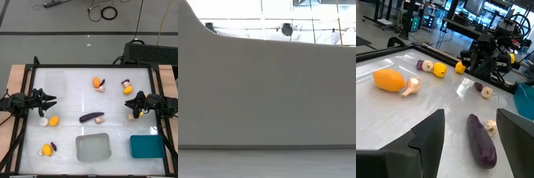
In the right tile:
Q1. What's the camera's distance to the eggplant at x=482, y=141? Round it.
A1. ~30cm

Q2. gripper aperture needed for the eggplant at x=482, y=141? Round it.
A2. ~4cm

